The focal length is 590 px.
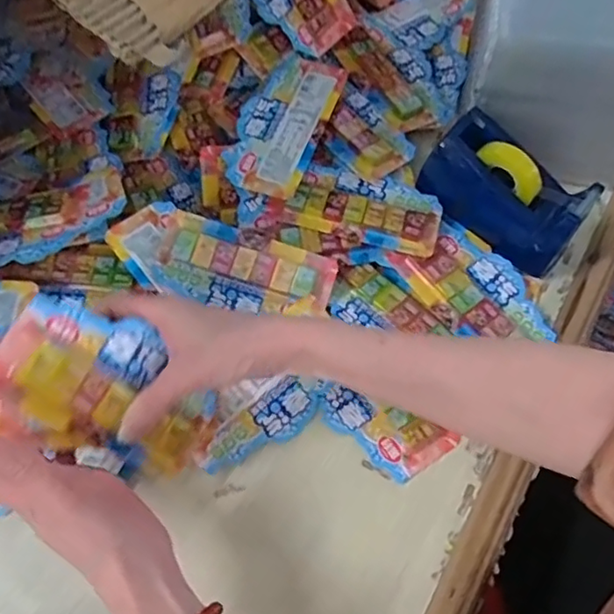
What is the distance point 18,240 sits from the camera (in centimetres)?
47.5

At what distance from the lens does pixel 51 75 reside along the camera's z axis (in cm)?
56.8

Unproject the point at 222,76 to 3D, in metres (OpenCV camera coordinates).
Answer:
(-0.085, -0.231, 0.589)

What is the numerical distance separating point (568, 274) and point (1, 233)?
477 millimetres

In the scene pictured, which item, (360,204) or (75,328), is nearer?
(75,328)

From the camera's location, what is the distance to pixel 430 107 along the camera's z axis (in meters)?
0.556

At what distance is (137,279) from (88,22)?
0.722ft

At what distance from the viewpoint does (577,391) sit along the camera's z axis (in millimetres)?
322

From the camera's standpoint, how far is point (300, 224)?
500mm

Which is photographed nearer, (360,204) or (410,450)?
(410,450)

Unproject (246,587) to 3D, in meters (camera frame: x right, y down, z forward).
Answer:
(-0.042, 0.195, 0.409)

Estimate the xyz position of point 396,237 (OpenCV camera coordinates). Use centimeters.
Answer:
(7.5, -5.9, 49.3)

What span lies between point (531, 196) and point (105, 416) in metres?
0.350

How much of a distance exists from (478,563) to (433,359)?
0.157 m

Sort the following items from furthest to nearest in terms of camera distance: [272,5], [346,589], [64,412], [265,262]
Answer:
[272,5] > [265,262] > [346,589] > [64,412]

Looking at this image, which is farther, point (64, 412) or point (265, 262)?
point (265, 262)

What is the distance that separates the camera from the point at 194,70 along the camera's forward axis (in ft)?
1.867

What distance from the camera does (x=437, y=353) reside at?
35.1 cm

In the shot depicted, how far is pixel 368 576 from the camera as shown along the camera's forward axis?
1.358ft

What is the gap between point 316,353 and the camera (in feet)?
1.206

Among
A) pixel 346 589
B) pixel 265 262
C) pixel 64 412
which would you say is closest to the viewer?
pixel 64 412

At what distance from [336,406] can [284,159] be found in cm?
21.7

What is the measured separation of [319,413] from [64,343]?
7.69 inches
